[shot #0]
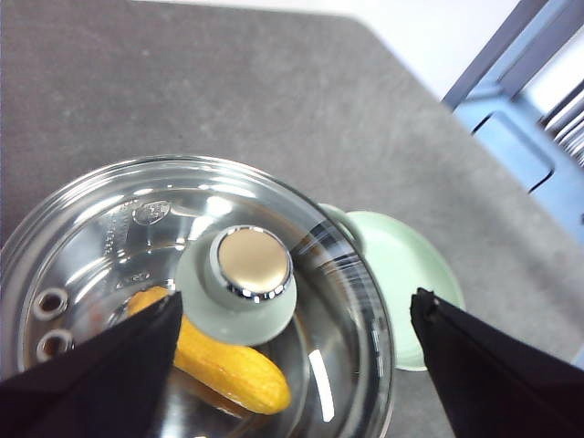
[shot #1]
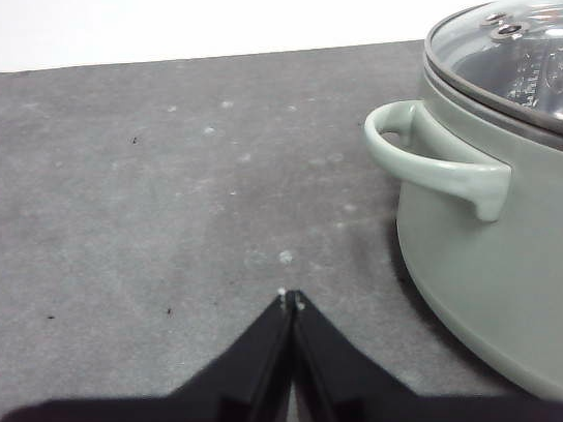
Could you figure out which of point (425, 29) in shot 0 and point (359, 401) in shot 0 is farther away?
point (425, 29) in shot 0
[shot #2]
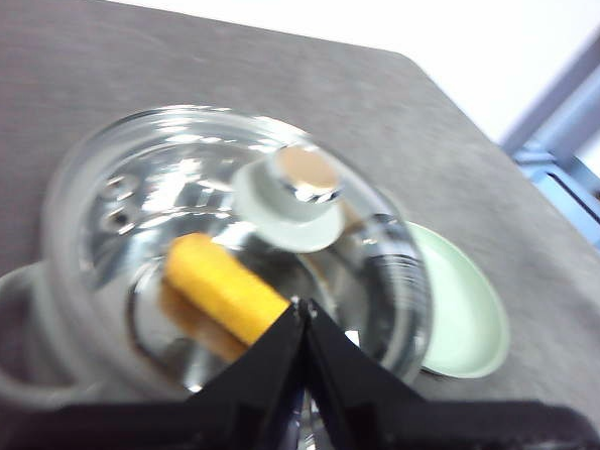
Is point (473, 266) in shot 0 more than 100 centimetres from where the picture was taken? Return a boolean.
false
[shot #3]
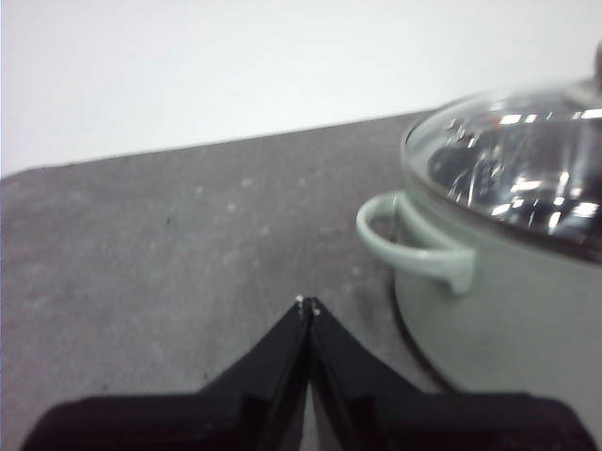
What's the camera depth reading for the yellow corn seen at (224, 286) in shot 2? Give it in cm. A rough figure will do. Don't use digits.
twenty-eight centimetres
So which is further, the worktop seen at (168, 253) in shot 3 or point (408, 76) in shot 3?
point (408, 76) in shot 3
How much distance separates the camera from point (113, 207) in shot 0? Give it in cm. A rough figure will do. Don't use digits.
twenty-eight centimetres
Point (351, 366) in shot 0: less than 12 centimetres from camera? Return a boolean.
false
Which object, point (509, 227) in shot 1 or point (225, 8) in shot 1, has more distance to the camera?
point (225, 8) in shot 1
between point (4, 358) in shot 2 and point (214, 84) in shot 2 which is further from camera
point (214, 84) in shot 2
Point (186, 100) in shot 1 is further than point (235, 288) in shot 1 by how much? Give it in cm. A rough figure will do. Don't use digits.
twenty-eight centimetres
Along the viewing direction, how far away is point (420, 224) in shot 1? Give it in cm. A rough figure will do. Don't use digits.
twenty-four centimetres
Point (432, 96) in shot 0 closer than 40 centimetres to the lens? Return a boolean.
false
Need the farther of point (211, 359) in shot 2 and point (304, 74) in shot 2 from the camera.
point (304, 74) in shot 2
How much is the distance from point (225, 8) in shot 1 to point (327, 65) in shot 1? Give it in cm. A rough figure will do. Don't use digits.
eighteen centimetres
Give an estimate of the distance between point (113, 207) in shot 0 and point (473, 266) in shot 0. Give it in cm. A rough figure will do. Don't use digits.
fifty-one centimetres
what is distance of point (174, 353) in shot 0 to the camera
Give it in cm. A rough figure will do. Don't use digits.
nine centimetres
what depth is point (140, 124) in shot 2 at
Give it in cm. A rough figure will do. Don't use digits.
thirty-one centimetres
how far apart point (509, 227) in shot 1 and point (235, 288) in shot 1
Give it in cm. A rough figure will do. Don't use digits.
eighteen centimetres
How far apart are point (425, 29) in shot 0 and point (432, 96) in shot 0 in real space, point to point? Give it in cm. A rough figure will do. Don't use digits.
forty-two centimetres
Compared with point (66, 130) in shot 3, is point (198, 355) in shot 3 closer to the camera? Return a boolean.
true
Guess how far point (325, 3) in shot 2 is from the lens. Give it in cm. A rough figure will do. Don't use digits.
eighty-eight centimetres
